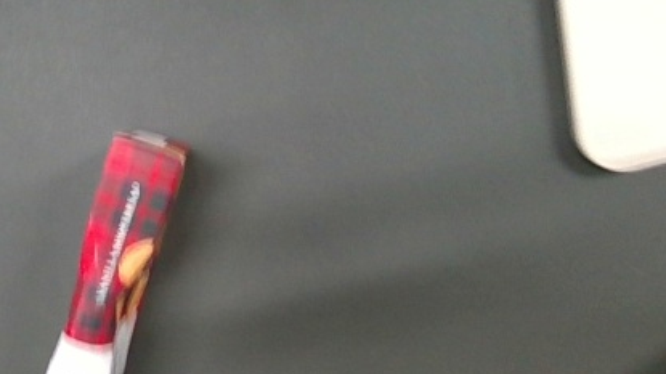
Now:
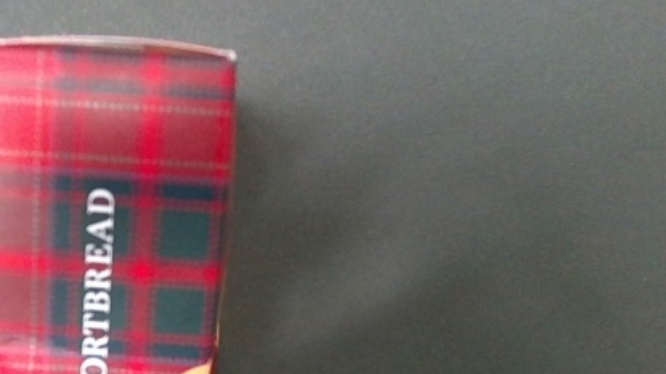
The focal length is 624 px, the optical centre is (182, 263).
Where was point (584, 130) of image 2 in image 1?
[319, 196]
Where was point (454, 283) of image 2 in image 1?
[255, 243]
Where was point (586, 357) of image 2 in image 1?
[299, 286]
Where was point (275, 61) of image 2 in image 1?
[206, 134]
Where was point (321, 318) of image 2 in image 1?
[199, 243]
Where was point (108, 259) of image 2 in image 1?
[133, 204]
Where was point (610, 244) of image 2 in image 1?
[319, 243]
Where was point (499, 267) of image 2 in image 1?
[274, 241]
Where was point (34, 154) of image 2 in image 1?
[118, 165]
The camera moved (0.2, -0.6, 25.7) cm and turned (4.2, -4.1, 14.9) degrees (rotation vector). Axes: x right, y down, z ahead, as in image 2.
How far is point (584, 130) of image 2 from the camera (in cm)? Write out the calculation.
Match in image 1: (319, 196)
Lens distortion: small
Without the rotation = (319, 196) rotated by (-4.2, 4.1, -14.9) degrees = (349, 202)
Disparity in x = 349 - 584 = -235 px
Pixels from centre = 349 - 182 = 167 px
Depth = (focal length × move right - pixels from centre × move ahead) / disparity = (624 × 0.2 - 167 × 25.7) / (-235) = (124.8 - 4291.9) / (-235) = -4167.1 / (-235) = 17.7 cm
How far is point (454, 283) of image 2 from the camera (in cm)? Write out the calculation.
Match in image 1: (255, 243)
Lens distortion: small
Without the rotation = (255, 243) rotated by (-4.2, 4.1, -14.9) degrees = (298, 264)
Disparity in x = 298 - 454 = -156 px
Pixels from centre = 298 - 182 = 116 px
Depth = (focal length × move right - pixels from centre × move ahead) / disparity = (624 × 0.2 - 116 × 25.7) / (-156) = (124.8 - 2981.2) / (-156) = -2856.4 / (-156) = 18.3 cm
